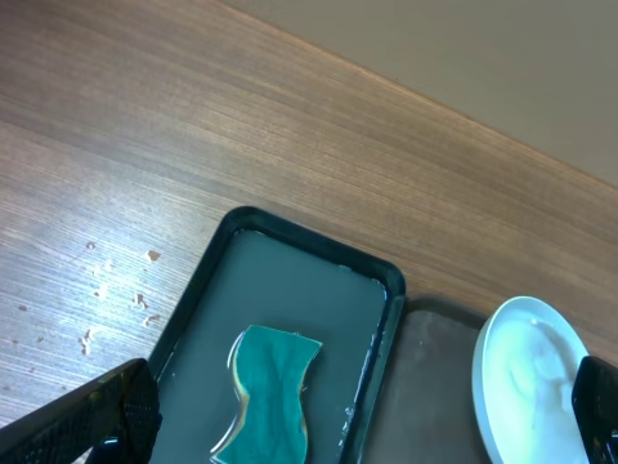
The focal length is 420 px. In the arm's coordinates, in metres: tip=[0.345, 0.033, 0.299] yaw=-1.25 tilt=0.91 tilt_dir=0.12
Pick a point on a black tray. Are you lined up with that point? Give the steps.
Black tray: pixel (283, 279)
Spot straight below the gripper: (277, 411)
Gap right in the picture ~ -0.004 m
Gap up in the picture ~ 0.122 m
Picture right, in the arm's axes = (cos(yaw), sin(yaw)) = (cos(-1.25), sin(-1.25)) = (0.315, -0.949)
Picture up, in the arm's axes = (-sin(yaw), cos(yaw)) = (0.949, 0.315)
Move = gap right * picture right + gap up * picture up = -0.004 * (0.315, -0.949) + 0.122 * (0.949, 0.315) = (0.115, 0.042) m
New position = tip + move = (0.345, 0.033) + (0.115, 0.042) = (0.460, 0.075) m
Length of the move = sqrt(0.115**2 + 0.042**2) = 0.122 m
Lined up (within 0.02 m)? 0.122 >= 0.02, so no
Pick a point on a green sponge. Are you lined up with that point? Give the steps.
Green sponge: pixel (272, 355)
Spot straight below the gripper: (277, 411)
Gap right in the picture ~ -0.009 m
Gap up in the picture ~ 0.045 m
Picture right, in the arm's axes = (cos(yaw), sin(yaw)) = (cos(-1.25), sin(-1.25)) = (0.315, -0.949)
Picture up, in the arm's axes = (-sin(yaw), cos(yaw)) = (0.949, 0.315)
Move = gap right * picture right + gap up * picture up = -0.009 * (0.315, -0.949) + 0.045 * (0.949, 0.315) = (0.040, 0.023) m
New position = tip + move = (0.345, 0.033) + (0.040, 0.023) = (0.385, 0.056) m
Length of the move = sqrt(0.040**2 + 0.023**2) = 0.046 m
Lined up (within 0.02 m)? 0.046 >= 0.02, so no
